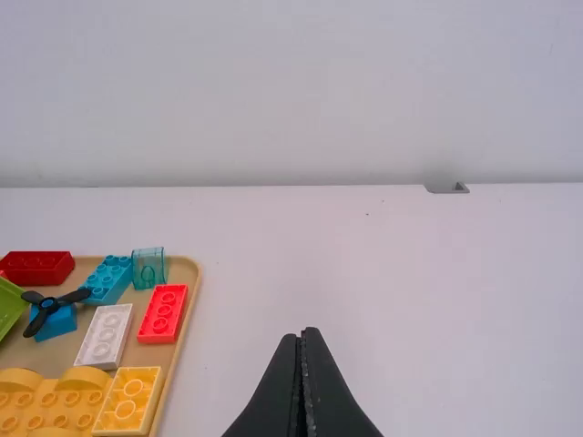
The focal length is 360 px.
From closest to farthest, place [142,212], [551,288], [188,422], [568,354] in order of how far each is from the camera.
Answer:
1. [188,422]
2. [568,354]
3. [551,288]
4. [142,212]

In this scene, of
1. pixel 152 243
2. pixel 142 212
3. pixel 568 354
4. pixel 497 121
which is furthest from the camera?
pixel 497 121

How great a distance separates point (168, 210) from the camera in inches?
19.82

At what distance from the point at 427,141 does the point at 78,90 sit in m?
0.526

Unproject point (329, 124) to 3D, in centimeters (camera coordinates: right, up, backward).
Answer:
(4.6, 14.9, -54.4)

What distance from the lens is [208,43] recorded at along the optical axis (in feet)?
1.563

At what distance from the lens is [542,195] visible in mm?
550

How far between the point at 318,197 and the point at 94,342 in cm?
34.3

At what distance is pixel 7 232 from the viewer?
1.495ft

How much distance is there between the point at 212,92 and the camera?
0.513 metres

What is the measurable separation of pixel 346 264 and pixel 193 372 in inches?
7.80

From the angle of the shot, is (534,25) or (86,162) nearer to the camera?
(534,25)

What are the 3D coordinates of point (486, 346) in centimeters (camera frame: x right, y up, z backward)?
(16.8, -11.1, -31.5)

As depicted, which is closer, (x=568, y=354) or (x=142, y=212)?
(x=568, y=354)

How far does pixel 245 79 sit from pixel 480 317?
0.421 m

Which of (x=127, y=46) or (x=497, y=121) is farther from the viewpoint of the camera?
(x=497, y=121)

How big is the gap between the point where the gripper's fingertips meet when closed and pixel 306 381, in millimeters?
28

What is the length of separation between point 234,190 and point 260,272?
0.196m

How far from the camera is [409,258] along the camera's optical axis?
0.419 meters

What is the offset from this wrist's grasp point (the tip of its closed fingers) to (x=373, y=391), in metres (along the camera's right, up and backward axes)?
(0.058, -0.100, -0.185)

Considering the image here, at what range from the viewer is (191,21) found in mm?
462

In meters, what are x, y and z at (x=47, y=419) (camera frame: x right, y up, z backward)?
(-0.168, -0.132, -0.235)

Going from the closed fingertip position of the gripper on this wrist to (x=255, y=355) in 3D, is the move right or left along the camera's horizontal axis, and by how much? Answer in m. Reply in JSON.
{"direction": "left", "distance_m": 0.038}

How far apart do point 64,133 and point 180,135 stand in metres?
0.176

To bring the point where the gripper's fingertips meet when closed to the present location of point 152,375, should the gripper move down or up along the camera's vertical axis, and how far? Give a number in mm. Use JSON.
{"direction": "down", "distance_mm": 80}

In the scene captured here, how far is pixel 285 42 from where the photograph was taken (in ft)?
1.573

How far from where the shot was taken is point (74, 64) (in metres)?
0.485
